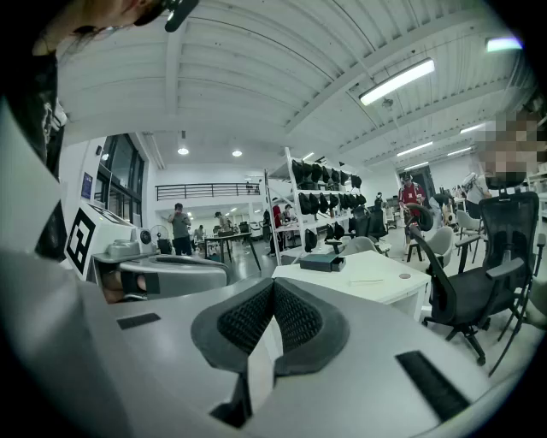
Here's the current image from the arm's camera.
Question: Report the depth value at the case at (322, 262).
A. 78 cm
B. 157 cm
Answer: A

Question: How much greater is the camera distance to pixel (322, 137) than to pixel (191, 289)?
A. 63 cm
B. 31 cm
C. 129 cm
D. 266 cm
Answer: D

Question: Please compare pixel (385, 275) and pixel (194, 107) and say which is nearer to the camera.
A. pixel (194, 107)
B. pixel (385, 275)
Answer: B

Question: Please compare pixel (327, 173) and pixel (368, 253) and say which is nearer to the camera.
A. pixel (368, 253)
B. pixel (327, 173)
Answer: A

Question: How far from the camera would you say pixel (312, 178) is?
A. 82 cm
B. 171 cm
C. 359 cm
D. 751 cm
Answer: B

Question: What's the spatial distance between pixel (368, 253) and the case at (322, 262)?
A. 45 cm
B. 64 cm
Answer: A

